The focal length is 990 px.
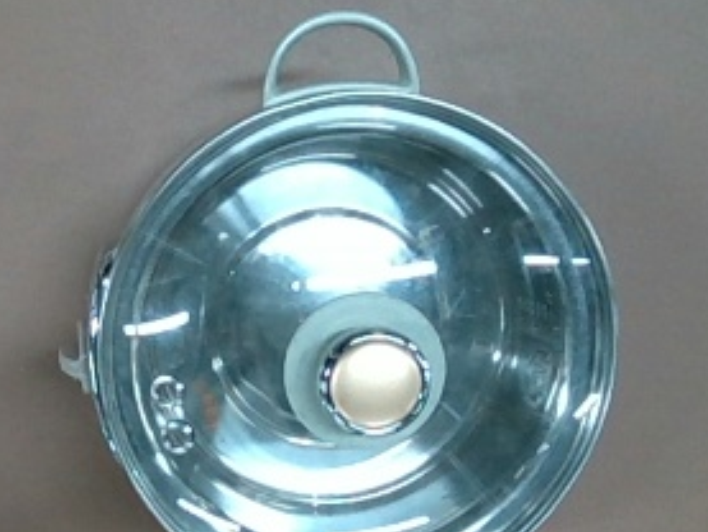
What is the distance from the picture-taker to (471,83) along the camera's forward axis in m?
0.590

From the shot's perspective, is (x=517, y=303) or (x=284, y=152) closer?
(x=284, y=152)

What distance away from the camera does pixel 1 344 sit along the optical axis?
559 millimetres

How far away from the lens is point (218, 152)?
44.7cm

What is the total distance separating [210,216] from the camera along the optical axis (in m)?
0.513

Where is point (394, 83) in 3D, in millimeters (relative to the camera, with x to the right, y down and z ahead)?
(20, -102, 586)

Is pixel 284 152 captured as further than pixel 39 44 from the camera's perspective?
No

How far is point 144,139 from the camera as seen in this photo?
0.564 m

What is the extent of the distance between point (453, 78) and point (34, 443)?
1.056 ft

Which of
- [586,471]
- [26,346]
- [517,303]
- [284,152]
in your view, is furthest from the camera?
[586,471]

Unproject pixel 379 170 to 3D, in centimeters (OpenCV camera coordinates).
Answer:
(1.1, -4.9, 53.9)

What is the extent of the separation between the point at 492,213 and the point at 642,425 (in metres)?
0.200

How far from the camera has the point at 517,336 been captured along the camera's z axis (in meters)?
0.520

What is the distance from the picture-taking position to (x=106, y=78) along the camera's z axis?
558mm

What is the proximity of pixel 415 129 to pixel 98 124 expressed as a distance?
197 mm

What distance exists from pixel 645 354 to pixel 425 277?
0.504ft

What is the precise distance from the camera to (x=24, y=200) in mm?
556

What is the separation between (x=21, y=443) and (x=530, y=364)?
0.968 ft

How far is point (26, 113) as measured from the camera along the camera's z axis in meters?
0.553

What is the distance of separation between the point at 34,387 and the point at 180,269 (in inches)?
5.29

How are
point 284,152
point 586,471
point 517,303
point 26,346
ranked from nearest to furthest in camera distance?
1. point 284,152
2. point 517,303
3. point 26,346
4. point 586,471

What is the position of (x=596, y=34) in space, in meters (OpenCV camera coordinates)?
(0.132, -0.127, 0.599)

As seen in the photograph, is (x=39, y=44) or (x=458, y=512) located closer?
(x=458, y=512)
